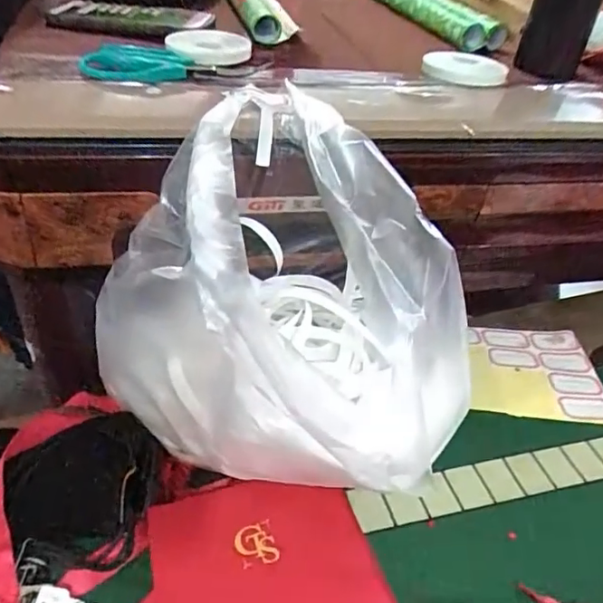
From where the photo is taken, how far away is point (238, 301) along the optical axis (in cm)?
24.9

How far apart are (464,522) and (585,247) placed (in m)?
0.289

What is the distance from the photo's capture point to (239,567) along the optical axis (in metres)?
0.368

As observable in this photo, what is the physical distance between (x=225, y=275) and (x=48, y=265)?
0.822ft

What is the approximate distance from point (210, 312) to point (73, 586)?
0.879ft

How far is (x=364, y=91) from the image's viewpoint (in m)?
0.483

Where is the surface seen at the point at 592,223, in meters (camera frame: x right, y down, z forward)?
(0.271, -0.073, 0.517)

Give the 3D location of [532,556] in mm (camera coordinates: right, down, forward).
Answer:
(181, 200, 438)

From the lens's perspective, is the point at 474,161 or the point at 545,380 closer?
the point at 474,161

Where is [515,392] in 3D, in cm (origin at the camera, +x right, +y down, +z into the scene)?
(22.0, 9.3, 56.9)

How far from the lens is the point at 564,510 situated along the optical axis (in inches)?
18.56

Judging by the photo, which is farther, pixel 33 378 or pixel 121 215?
pixel 33 378

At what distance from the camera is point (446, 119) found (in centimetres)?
52.6

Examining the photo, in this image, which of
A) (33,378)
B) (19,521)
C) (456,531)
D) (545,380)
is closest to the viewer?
(19,521)

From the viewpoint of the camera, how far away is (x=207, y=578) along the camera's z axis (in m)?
0.362

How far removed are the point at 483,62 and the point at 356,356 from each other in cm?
32.5

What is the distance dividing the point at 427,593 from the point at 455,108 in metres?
0.418

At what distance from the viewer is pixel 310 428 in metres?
0.310

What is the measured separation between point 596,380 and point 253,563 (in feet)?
1.349

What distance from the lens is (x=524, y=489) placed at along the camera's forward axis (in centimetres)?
48.9

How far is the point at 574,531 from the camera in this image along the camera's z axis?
1.497 feet

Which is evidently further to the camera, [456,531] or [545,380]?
[545,380]

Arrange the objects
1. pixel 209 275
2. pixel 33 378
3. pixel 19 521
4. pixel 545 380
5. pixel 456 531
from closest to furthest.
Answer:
pixel 209 275, pixel 19 521, pixel 456 531, pixel 545 380, pixel 33 378
